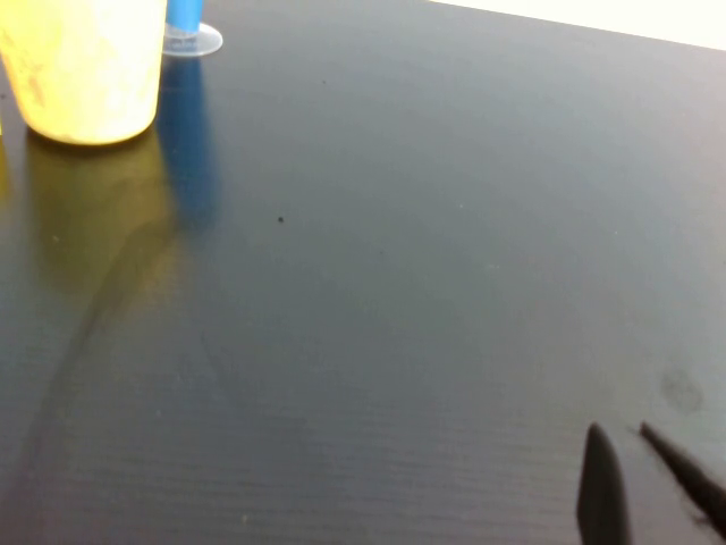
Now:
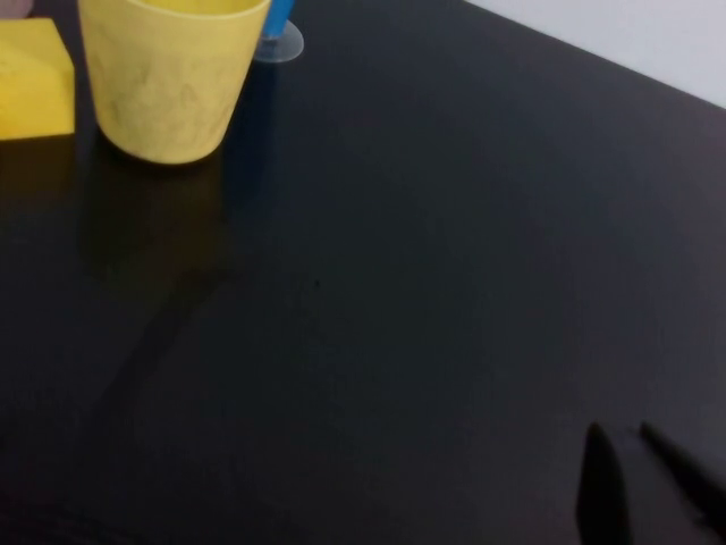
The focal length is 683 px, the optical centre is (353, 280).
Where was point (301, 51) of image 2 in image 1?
[221, 45]
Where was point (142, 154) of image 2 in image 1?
[74, 136]
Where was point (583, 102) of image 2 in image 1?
[508, 49]
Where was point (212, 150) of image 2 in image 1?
[147, 124]
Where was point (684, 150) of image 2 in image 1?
[617, 71]
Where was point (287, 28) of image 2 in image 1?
[202, 27]
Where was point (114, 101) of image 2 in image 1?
[32, 77]
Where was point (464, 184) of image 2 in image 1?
[411, 121]
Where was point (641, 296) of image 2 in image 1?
[616, 183]
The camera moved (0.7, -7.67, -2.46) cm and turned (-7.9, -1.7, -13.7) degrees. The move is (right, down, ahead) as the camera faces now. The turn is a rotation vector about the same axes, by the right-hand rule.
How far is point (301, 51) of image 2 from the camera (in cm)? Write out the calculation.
Same point in image 1: (221, 45)
Lens distortion: small
Corrected for the turn = (221, 45) rotated by (7.9, 1.7, 13.7) degrees = (309, -89)
Shift in y = -89 - 51 = -140 px
Pixels from centre = -89 - 280 = -369 px
Depth = (focal length · move down - pixels from centre · move ahead) / shift = (683 · (-7.67) - (-369) · (-2.46)) / (-140) = (-5238.61 - 907.74) / (-140) = -6146.35 / (-140) = 43.9 cm
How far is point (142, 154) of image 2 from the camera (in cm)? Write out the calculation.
Same point in image 1: (74, 136)
Lens distortion: small
Corrected for the turn = (74, 136) rotated by (7.9, 1.7, 13.7) degrees = (140, -26)
Shift in y = -26 - 154 = -180 px
Pixels from centre = -26 - 280 = -306 px
Depth = (focal length · move down - pixels from centre · move ahead) / shift = (683 · (-7.67) - (-306) · (-2.46)) / (-180) = (-5238.61 - 752.76) / (-180) = -5991.37 / (-180) = 33.3 cm
